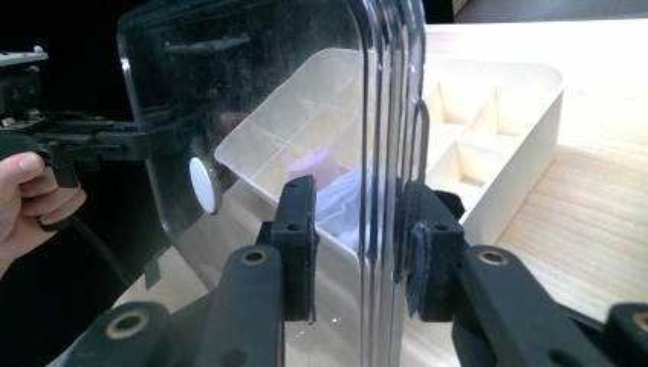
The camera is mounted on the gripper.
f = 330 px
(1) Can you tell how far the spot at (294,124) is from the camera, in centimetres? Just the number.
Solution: 17.4
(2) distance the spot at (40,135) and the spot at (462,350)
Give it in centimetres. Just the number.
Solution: 32.9
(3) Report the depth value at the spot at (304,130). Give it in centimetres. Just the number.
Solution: 16.8
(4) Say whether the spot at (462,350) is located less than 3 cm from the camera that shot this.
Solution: no
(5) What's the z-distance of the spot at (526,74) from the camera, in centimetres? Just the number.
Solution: 25.3
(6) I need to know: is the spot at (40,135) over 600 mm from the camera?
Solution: no
